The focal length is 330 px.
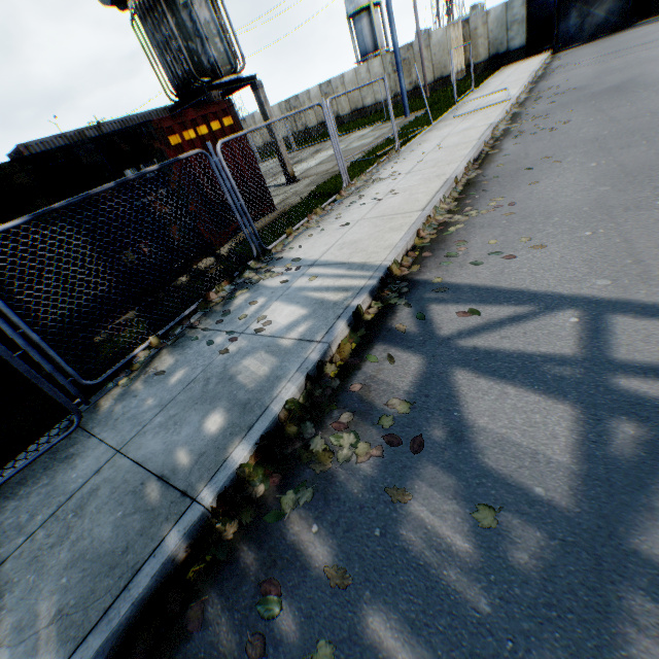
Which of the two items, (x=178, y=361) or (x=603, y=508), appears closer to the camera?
(x=603, y=508)

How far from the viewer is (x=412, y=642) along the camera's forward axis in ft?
5.54

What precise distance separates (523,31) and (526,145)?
24.2 meters

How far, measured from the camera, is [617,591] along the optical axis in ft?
5.23

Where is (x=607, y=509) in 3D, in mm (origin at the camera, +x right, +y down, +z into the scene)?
(1567, 1014, 1860)

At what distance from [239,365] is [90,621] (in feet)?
7.74

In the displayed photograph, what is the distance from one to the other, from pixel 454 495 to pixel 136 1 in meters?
14.5

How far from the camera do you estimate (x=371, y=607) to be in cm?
186

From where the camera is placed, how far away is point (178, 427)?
132 inches

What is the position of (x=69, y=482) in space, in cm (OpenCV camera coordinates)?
(-255, 150, 323)

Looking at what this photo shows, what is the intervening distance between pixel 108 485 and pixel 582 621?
3.53 m

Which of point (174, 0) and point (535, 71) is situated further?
point (535, 71)

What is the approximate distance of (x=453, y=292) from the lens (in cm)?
401

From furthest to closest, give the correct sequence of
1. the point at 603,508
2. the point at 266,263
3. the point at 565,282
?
the point at 266,263 → the point at 565,282 → the point at 603,508

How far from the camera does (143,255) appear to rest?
23.4 feet

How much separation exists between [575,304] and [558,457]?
1.75 m

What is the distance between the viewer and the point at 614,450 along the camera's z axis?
82.0 inches

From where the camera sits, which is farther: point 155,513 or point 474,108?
point 474,108

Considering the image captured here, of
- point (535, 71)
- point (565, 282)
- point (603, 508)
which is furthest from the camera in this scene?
point (535, 71)

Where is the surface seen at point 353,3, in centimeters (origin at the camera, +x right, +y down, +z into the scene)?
(278, -3749, 3791)

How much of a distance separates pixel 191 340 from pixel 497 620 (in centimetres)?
452

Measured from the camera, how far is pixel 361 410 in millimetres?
3014

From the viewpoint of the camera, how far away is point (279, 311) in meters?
4.68
